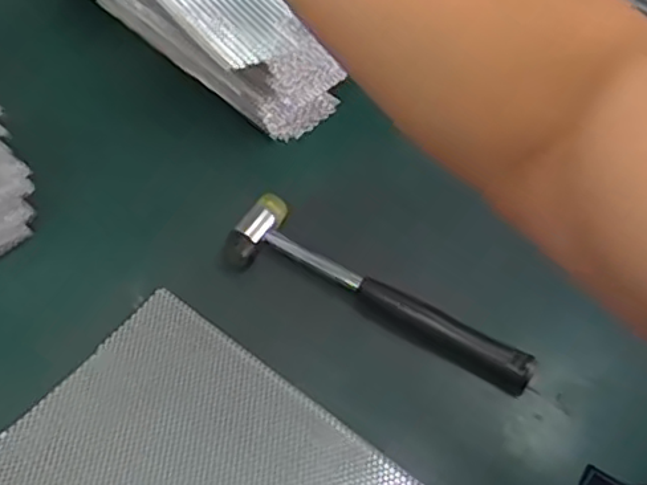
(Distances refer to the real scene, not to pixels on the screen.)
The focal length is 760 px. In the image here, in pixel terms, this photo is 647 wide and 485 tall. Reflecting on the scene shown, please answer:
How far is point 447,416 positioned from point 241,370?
0.512 feet

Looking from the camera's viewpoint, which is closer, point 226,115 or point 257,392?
point 257,392

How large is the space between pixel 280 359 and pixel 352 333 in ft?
0.192

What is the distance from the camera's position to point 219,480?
481mm

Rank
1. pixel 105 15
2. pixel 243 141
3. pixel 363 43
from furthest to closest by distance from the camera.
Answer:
pixel 105 15 > pixel 243 141 > pixel 363 43

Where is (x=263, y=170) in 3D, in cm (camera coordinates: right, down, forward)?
(-4.7, -5.6, 59.4)

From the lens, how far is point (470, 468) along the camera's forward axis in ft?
1.804

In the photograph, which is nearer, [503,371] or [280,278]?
[503,371]

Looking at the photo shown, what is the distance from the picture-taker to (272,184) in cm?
58.3

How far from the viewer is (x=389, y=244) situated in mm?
566

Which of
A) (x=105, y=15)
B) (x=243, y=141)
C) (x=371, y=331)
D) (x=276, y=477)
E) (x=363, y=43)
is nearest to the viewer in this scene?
(x=363, y=43)

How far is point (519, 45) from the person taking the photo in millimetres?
314

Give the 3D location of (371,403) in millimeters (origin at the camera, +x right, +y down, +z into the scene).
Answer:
(36, 120, 567)

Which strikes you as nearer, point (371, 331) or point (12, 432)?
point (12, 432)

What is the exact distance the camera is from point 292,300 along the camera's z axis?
567 mm

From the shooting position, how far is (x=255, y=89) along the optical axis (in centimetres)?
61.5

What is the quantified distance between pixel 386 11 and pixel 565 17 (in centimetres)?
7.5

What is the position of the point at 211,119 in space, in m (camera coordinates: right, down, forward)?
(-0.094, -0.103, 0.643)

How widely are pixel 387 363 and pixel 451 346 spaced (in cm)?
5.7

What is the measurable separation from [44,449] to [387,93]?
0.319m

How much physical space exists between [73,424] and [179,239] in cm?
15.5

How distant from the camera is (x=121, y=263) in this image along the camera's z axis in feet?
1.897

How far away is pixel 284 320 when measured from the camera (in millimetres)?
571
